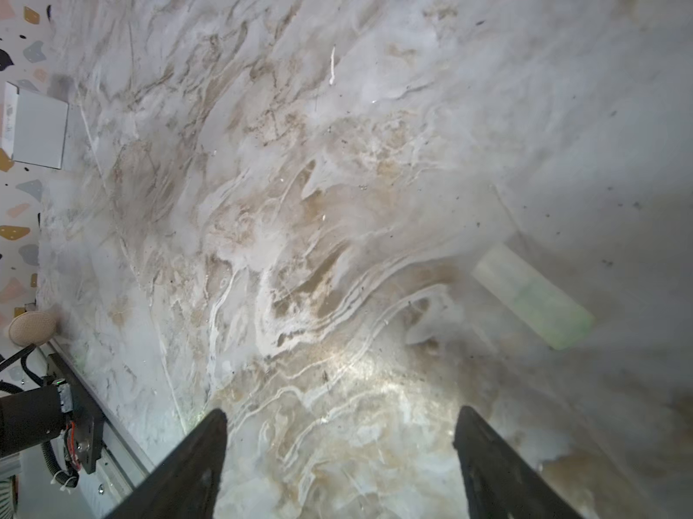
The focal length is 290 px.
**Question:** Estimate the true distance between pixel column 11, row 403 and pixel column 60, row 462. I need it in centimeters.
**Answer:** 11 cm

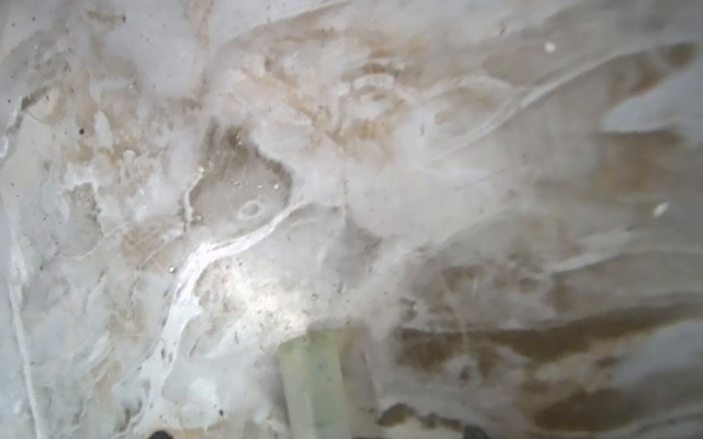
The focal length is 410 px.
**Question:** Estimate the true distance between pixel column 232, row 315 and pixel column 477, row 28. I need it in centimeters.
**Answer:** 10 cm

